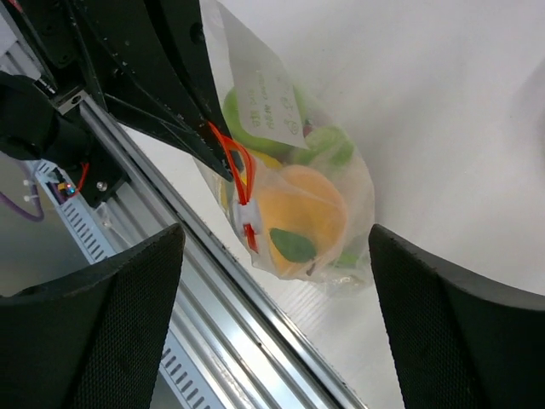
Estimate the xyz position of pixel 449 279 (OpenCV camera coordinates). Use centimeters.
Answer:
(4.6, 1.9, 8.8)

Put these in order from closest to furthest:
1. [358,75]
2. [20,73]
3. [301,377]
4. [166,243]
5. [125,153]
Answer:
1. [166,243]
2. [301,377]
3. [358,75]
4. [125,153]
5. [20,73]

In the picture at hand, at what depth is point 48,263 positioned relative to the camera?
1.567ft

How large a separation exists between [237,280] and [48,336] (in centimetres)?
33.5

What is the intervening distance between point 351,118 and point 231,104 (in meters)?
0.229

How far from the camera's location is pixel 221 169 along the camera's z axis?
20.4 centimetres

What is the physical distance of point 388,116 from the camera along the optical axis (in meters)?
0.390

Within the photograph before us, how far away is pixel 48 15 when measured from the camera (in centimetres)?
12.3

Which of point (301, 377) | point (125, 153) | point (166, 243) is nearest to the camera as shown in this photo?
point (166, 243)

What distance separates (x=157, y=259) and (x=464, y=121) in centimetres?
36.7

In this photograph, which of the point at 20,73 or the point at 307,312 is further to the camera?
the point at 20,73

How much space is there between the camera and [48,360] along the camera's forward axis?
0.067 m

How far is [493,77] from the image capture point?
1.203 feet

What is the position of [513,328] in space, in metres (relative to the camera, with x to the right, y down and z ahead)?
(0.046, 0.024, 0.064)

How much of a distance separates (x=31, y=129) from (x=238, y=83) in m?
0.326

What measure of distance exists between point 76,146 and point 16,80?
10.6cm

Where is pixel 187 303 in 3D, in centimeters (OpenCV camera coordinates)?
(-10.8, 11.8, 40.6)

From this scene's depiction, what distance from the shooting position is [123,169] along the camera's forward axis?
47.6 centimetres

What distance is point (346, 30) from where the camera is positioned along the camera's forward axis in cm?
43.2

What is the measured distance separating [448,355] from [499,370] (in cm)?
1.9

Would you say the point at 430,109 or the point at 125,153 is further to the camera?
the point at 125,153

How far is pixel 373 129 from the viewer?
39.1cm
